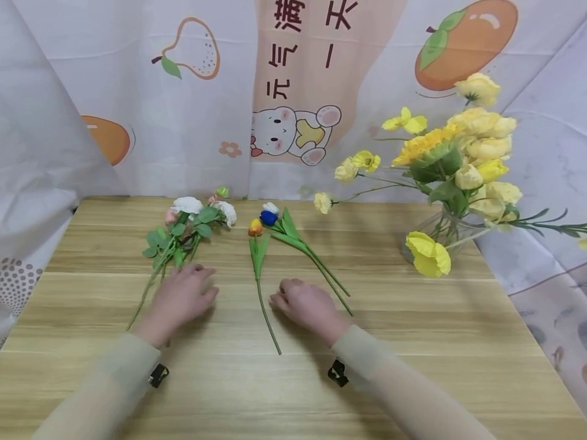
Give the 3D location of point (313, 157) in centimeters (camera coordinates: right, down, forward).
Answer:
(4.6, -16.0, 67.0)

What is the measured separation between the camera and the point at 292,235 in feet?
2.275

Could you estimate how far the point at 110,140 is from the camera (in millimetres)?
520

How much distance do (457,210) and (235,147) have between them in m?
0.450

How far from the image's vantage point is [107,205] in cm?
68.2

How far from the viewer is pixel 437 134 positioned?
0.427 metres

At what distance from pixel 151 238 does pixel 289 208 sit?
35.6 cm

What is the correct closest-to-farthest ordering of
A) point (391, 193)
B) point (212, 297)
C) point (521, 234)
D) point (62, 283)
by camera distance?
point (212, 297) → point (62, 283) → point (521, 234) → point (391, 193)

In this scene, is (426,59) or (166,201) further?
(166,201)

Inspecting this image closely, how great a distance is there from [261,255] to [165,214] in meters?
0.274

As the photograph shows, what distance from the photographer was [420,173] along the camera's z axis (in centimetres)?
50.6

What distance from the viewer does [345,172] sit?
0.561 metres

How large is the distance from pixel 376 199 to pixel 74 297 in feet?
2.506

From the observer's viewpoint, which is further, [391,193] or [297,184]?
[391,193]

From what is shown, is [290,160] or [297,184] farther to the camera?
[297,184]

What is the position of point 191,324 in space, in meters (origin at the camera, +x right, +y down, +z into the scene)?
(-0.198, 0.226, 0.532)

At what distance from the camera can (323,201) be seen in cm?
61.6

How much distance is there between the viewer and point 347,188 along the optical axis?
30.25 inches

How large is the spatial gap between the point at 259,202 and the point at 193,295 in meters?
0.398

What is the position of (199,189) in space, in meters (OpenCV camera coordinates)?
(-0.249, -0.092, 0.733)

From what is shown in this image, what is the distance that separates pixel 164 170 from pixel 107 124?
0.189 metres

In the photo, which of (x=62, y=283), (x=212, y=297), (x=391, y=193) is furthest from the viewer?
(x=391, y=193)

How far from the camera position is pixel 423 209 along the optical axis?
33.92 inches
